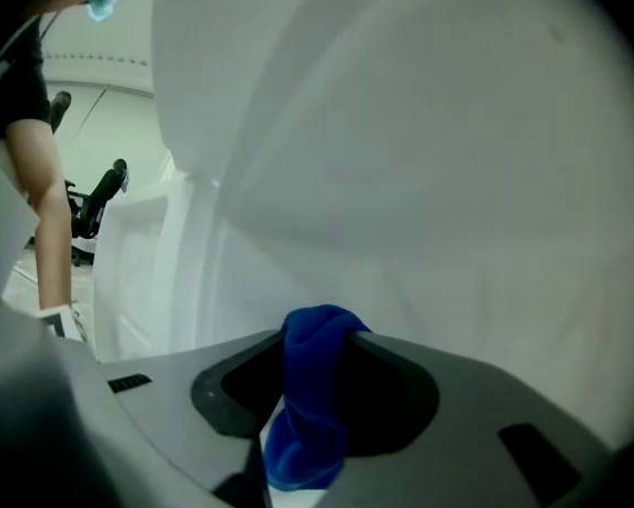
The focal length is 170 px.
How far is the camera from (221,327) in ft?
0.330

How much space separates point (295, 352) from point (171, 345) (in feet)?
0.306

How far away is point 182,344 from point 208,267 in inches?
2.37

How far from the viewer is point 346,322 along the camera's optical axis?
10.5 cm

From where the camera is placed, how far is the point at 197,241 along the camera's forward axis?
104mm

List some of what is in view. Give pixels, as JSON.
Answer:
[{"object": "bunched blue cloth", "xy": [309, 415]}]

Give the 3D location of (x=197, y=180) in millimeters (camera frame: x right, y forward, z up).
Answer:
(-94, 107, 58)

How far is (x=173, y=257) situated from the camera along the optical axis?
98 millimetres

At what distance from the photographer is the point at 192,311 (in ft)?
0.317

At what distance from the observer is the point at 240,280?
10.9cm

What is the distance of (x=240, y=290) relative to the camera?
109 mm

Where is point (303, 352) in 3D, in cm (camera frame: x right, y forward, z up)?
(-0.7, 8.8, -5.7)

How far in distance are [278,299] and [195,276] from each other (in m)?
0.062

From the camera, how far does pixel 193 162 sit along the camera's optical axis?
96 millimetres

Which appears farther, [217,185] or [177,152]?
[217,185]
